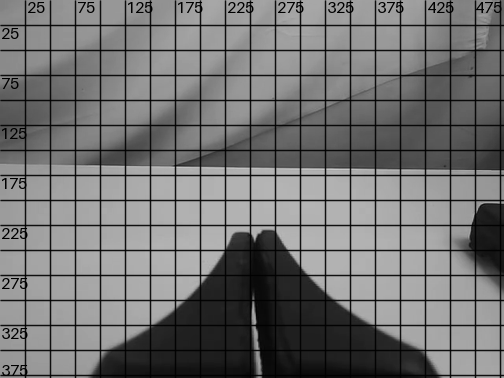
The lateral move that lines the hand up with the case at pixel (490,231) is 278 mm right.
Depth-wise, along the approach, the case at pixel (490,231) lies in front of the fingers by 303 mm.
